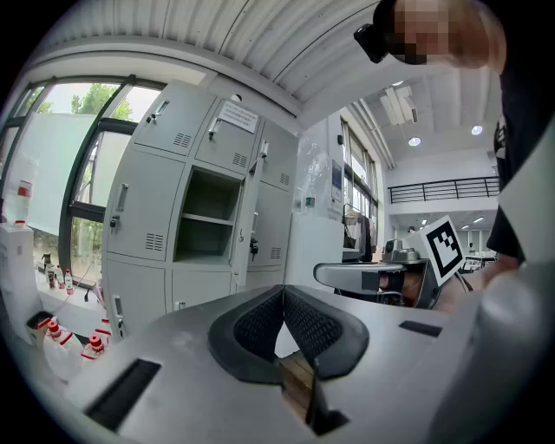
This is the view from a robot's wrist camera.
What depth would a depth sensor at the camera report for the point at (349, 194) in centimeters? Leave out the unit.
290
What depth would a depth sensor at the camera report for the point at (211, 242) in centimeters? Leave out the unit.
88
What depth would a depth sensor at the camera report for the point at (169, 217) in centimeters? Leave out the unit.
43
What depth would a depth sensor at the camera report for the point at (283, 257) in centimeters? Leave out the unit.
75
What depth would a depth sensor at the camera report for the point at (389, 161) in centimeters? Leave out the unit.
483
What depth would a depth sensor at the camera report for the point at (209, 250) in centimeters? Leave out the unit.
87
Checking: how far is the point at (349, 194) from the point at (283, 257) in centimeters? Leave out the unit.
287
